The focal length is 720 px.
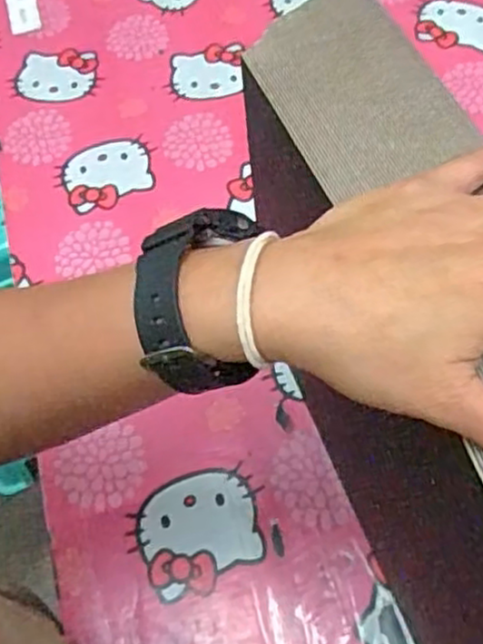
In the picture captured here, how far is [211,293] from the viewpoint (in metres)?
0.244

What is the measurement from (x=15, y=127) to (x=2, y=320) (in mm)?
426

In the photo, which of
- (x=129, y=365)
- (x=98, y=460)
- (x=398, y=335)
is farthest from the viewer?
(x=98, y=460)

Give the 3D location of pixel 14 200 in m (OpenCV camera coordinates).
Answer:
(-0.199, -0.108, 0.628)

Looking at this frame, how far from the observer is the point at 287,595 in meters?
0.459

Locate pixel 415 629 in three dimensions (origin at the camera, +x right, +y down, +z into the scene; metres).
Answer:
(0.105, 0.185, 0.446)

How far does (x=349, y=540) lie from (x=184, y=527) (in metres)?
0.108

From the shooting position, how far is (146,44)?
0.705 metres

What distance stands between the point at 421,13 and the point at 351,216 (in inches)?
20.77

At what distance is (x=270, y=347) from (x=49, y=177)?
45.9cm

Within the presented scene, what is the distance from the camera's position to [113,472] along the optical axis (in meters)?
0.506

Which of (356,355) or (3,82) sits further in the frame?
(3,82)

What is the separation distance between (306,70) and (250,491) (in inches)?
11.32

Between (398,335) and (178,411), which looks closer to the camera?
(398,335)

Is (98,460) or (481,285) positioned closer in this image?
(481,285)

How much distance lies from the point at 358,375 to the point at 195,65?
1.771 feet

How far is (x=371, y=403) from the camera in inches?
9.35

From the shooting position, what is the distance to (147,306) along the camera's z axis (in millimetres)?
255

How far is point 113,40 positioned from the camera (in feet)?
2.310

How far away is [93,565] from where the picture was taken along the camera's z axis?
1.570 ft

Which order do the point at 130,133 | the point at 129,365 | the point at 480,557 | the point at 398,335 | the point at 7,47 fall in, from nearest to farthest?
the point at 398,335 < the point at 129,365 < the point at 480,557 < the point at 130,133 < the point at 7,47

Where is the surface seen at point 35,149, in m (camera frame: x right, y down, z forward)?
(-0.190, -0.160, 0.655)

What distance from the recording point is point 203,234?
0.268 meters
